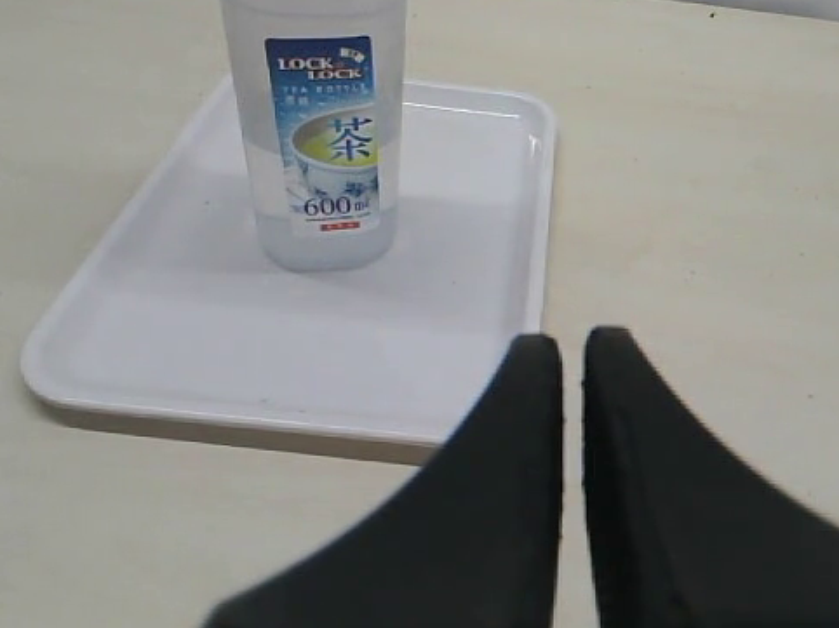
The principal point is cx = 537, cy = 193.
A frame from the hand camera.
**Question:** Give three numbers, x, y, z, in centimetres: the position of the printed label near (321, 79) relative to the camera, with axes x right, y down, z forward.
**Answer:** -8.0, -4.2, 31.7

